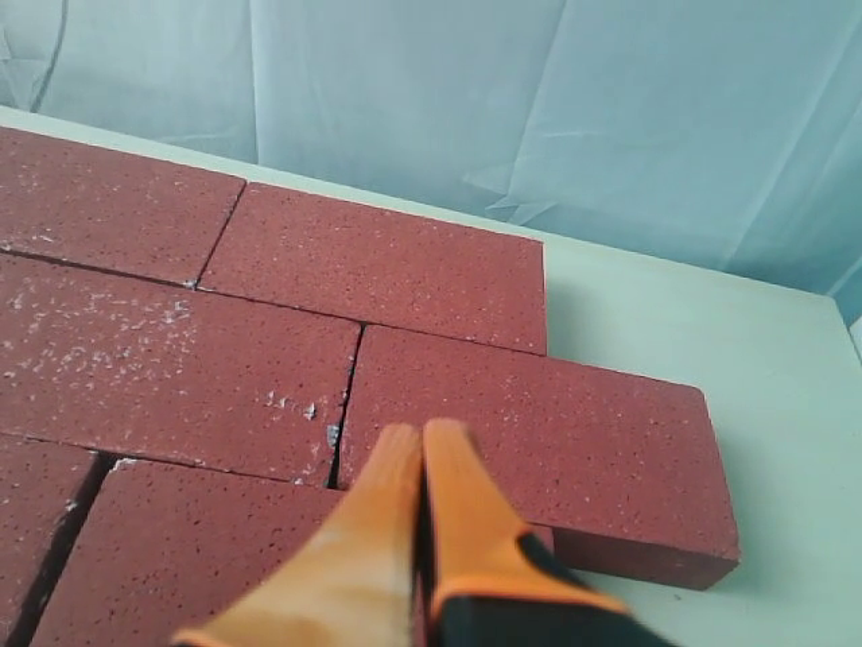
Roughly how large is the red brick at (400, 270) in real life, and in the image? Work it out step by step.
Real size ≈ 23.5 cm
Edge pixels: (225, 234), (545, 300)
Size in the image = √((545 - 225)² + (300 - 234)²) = 327 px
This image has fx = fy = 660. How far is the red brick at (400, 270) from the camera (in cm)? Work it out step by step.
Distance = focal length · real size / size in the image = 660 · 23.5 / 327 = 47.4 cm
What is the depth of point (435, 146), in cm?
60.3
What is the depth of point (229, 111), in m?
0.612
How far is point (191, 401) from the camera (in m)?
0.382
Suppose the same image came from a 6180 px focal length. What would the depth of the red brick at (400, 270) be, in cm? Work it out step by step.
Distance = focal length · real size / size in the image = 6180 · 23.5 / 327 = 444.1 cm
